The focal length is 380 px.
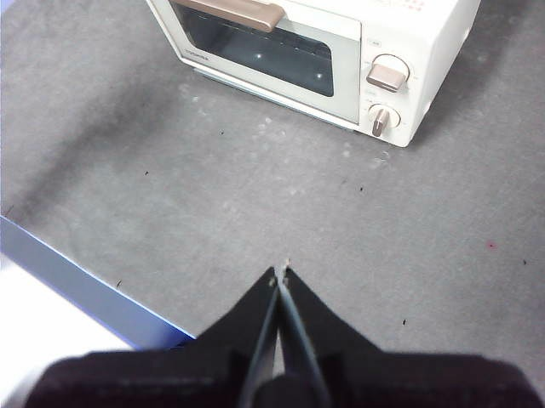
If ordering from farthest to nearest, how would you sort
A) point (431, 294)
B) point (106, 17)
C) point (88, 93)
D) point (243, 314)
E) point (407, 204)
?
point (106, 17) → point (88, 93) → point (407, 204) → point (431, 294) → point (243, 314)

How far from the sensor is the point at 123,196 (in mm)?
543

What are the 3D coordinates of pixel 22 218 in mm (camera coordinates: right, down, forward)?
(-370, 22, 556)

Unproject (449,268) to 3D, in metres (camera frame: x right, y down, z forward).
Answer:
(0.191, 0.074, 0.434)

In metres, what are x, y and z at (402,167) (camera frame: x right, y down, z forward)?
(0.157, -0.046, 0.491)

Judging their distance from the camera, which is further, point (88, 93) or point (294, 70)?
point (88, 93)

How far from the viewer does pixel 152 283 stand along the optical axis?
1.593 ft

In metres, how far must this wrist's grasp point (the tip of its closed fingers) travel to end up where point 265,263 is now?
0.343

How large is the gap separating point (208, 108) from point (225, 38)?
4.39 inches

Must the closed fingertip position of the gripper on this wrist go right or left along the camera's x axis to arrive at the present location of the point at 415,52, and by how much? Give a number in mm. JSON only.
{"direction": "right", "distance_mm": 117}

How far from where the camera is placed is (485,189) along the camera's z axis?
18.18 inches

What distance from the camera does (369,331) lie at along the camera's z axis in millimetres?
422

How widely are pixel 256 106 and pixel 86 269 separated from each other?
324mm

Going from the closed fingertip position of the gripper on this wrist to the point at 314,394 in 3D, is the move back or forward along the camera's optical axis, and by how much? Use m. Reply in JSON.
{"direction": "back", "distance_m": 0.062}

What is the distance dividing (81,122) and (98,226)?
19.0 centimetres

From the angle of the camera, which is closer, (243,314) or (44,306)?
(243,314)

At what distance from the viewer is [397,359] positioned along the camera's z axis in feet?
0.188

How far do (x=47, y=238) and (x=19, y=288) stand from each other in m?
0.073

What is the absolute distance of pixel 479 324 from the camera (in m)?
0.407

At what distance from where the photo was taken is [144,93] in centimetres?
61.5

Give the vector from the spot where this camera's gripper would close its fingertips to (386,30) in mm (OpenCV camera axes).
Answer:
(91, -174, 196)

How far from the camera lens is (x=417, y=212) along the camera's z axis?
0.465m

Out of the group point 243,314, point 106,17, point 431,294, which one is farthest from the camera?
point 106,17

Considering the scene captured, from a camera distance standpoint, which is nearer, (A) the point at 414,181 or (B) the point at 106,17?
(A) the point at 414,181

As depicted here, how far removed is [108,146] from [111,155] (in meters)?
0.018

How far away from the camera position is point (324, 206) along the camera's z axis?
0.488m

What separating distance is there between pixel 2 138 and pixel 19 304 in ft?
0.947
